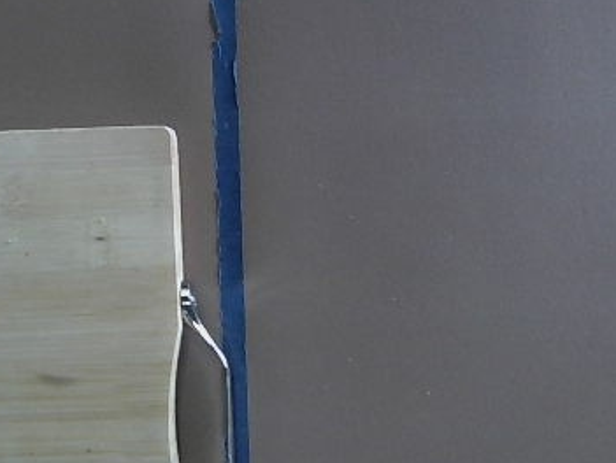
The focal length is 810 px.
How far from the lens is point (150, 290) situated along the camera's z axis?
319mm

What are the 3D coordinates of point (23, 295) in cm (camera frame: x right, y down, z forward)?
(-11.2, 2.5, 31.7)

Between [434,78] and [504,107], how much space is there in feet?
0.103

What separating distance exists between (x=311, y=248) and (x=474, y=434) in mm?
103

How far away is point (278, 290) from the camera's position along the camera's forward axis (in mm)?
335

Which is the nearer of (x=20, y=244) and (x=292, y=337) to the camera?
(x=20, y=244)

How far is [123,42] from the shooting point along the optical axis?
1.069ft

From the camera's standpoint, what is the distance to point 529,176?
0.334 metres

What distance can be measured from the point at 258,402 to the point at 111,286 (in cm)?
7.8

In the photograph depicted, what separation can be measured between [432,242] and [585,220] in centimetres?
6.3

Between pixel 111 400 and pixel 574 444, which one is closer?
pixel 111 400

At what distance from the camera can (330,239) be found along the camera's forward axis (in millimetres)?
334

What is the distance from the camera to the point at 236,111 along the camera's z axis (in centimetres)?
32.9

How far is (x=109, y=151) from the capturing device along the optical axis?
1.035ft

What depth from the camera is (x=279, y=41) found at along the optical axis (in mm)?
328

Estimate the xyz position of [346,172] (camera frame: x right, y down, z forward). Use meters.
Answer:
(0.016, -0.024, 0.332)

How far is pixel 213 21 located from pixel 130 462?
180 millimetres

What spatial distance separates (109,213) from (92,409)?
7.8 cm

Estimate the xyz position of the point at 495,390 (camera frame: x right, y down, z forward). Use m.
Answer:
(0.078, 0.066, 0.341)

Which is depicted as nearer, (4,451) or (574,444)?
(4,451)

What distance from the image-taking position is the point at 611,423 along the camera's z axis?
34.3cm
